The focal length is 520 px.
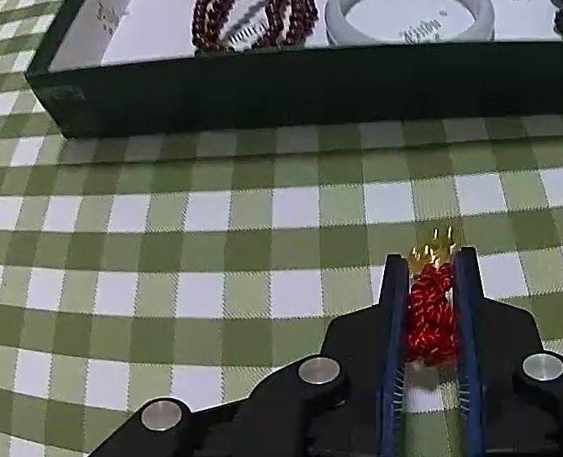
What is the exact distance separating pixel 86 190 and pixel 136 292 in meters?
0.048

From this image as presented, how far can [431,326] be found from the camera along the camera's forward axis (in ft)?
0.401

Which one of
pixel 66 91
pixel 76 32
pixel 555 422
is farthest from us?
pixel 76 32

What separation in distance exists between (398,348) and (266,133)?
111 mm

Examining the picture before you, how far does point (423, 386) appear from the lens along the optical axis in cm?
12.8

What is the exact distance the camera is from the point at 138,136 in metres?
0.190

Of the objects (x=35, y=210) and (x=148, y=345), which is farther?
(x=35, y=210)

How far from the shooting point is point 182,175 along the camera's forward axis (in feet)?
0.581

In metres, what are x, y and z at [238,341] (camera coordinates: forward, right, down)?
(0.144, -0.013, 0.032)

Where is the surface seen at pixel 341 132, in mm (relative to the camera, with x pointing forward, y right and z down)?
(175, 20, -33)

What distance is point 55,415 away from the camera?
0.141 m

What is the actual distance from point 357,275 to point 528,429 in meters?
0.085

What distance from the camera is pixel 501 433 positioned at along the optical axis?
0.065 metres

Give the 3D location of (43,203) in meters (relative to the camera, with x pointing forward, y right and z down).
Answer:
(0.181, -0.092, -0.005)

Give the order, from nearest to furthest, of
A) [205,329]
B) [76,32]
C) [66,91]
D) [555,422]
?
[555,422] < [205,329] < [66,91] < [76,32]

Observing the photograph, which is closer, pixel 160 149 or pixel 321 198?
pixel 321 198

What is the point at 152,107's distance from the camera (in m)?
0.174

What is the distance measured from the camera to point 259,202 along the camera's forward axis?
16.6 centimetres

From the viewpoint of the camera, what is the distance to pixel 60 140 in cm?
19.7

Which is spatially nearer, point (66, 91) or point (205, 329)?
point (205, 329)

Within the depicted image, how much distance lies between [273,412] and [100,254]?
0.368 ft

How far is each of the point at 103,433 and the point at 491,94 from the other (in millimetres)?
162

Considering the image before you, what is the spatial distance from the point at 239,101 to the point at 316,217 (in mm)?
46
